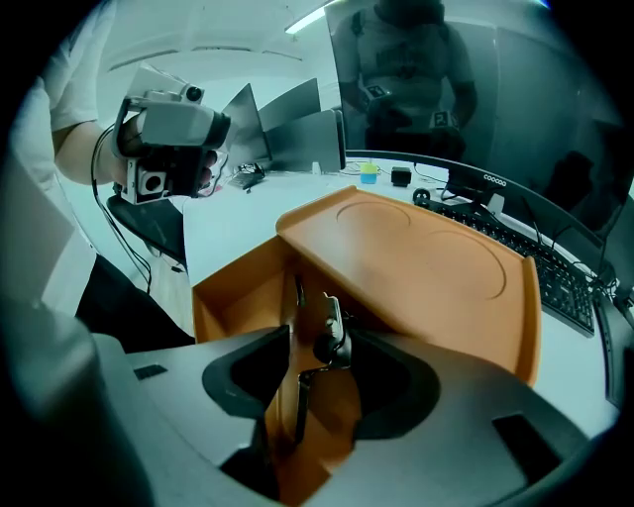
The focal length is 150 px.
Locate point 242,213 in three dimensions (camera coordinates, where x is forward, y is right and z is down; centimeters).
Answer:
(43.3, -24.2, -12.7)

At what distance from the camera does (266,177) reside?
2.507 feet

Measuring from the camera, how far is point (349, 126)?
268 mm

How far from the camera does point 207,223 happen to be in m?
0.434

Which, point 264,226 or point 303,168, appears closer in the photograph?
point 264,226

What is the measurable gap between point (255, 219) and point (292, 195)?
6.05 inches

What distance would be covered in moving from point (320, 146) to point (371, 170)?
0.311 m

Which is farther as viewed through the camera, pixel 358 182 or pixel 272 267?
pixel 358 182

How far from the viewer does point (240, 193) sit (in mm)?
621

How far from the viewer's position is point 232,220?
408 millimetres

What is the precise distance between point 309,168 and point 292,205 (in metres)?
0.368

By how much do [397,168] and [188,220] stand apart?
30.75 inches

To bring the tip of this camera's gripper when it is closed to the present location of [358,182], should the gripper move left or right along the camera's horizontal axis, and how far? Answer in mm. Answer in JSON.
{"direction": "right", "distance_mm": 119}

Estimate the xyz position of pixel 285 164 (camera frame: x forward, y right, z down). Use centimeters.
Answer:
(75.2, -18.5, -49.4)

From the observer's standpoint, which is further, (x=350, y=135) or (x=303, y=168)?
(x=303, y=168)

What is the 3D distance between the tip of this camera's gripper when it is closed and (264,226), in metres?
0.291

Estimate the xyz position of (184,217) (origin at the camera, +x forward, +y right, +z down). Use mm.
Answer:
(562, -640, -173)

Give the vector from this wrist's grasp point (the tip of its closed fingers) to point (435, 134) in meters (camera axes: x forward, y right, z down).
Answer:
(0.076, 0.214, -0.265)

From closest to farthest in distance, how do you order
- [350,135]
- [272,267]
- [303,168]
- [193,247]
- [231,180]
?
[272,267], [350,135], [193,247], [303,168], [231,180]

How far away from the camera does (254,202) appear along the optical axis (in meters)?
0.487

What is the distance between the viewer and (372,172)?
35.7 centimetres

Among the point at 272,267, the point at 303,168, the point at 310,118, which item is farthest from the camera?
the point at 303,168

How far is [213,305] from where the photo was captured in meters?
0.168

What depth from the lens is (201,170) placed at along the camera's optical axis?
0.358ft

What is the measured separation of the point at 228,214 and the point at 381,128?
49.7 cm

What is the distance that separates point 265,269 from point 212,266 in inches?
6.14
